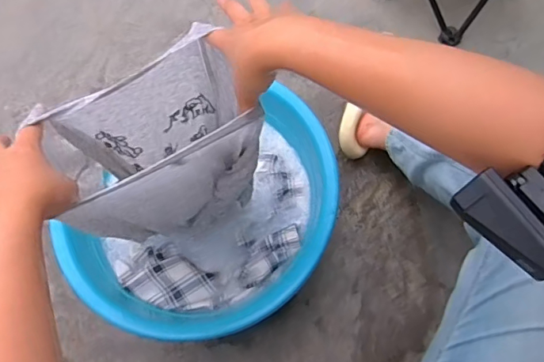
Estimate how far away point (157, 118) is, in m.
0.55
